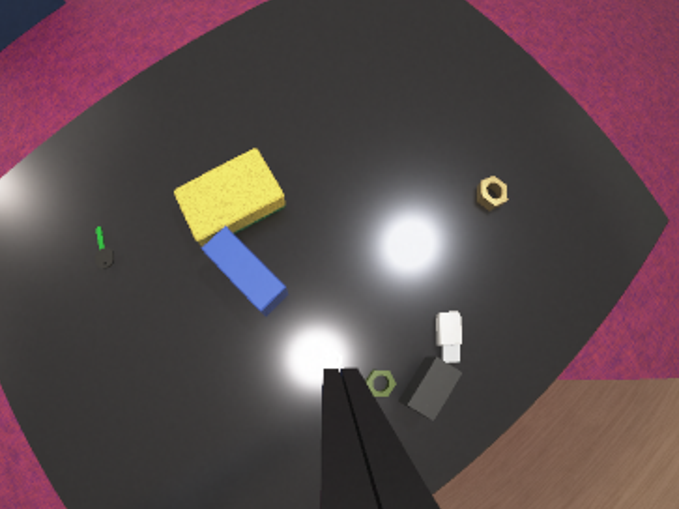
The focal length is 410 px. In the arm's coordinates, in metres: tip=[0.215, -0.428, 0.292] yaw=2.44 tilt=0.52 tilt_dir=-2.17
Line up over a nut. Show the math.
Nut: pixel (388, 388)
Where the gripper would land: (320, 366)
Error right in the picture: about 0.064 m
Error up in the picture: about -0.025 m
Picture right, in the arm's axes = (cos(yaw), sin(yaw)) = (cos(2.44), sin(2.44)) = (-0.764, 0.645)
Picture up, in the arm's axes = (-sin(yaw), cos(yaw)) = (-0.645, -0.764)
Move = error right * picture right + error up * picture up = 0.064 * (-0.764, 0.645) + (-0.025) * (-0.645, -0.764) = (-0.033, 0.060) m
New position = tip + move = (0.215, -0.428) + (-0.033, 0.060) = (0.182, -0.368) m
Length of the move = sqrt((-0.033)^2 + 0.060^2) = 0.068 m
Already lined up (within 0.02 m)? 0.068 >= 0.02, so no
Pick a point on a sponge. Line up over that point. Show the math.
Sponge: pixel (231, 197)
Where the gripper would land: (320, 366)
Error right in the picture: about -0.084 m
Error up in the picture: about 0.167 m
Picture right, in the arm's axes = (cos(yaw), sin(yaw)) = (cos(2.44), sin(2.44)) = (-0.764, 0.645)
Picture up, in the arm's axes = (-sin(yaw), cos(yaw)) = (-0.645, -0.764)
Move = error right * picture right + error up * picture up = -0.084 * (-0.764, 0.645) + 0.167 * (-0.645, -0.764) = (-0.044, -0.182) m
New position = tip + move = (0.215, -0.428) + (-0.044, -0.182) = (0.171, -0.610) m
Length of the move = sqrt((-0.044)^2 + (-0.182)^2) = 0.187 m
Already lined up (within 0.02 m)? 0.187 >= 0.02, so no
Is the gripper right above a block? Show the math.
Block: pixel (431, 386)
Where the gripper would land: (320, 366)
Error right in the picture: about 0.100 m
Error up in the picture: about -0.024 m
Picture right, in the arm's axes = (cos(yaw), sin(yaw)) = (cos(2.44), sin(2.44)) = (-0.764, 0.645)
Picture up, in the arm's axes = (-sin(yaw), cos(yaw)) = (-0.645, -0.764)
Move = error right * picture right + error up * picture up = 0.100 * (-0.764, 0.645) + (-0.024) * (-0.645, -0.764) = (-0.061, 0.083) m
New position = tip + move = (0.215, -0.428) + (-0.061, 0.083) = (0.154, -0.345) m
Length of the move = sqrt((-0.061)^2 + 0.083^2) = 0.103 m
Lined up (within 0.02 m)? 0.103 >= 0.02, so no
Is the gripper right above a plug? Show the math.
Plug: pixel (449, 335)
Where the gripper would land: (320, 366)
Error right in the picture: about 0.130 m
Error up in the picture: about 0.022 m
Picture right, in the arm's axes = (cos(yaw), sin(yaw)) = (cos(2.44), sin(2.44)) = (-0.764, 0.645)
Picture up, in the arm's axes = (-sin(yaw), cos(yaw)) = (-0.645, -0.764)
Move = error right * picture right + error up * picture up = 0.130 * (-0.764, 0.645) + 0.022 * (-0.645, -0.764) = (-0.114, 0.067) m
New position = tip + move = (0.215, -0.428) + (-0.114, 0.067) = (0.101, -0.361) m
Length of the move = sqrt((-0.114)^2 + 0.067^2) = 0.132 m
Lined up (within 0.02 m)? 0.132 >= 0.02, so no
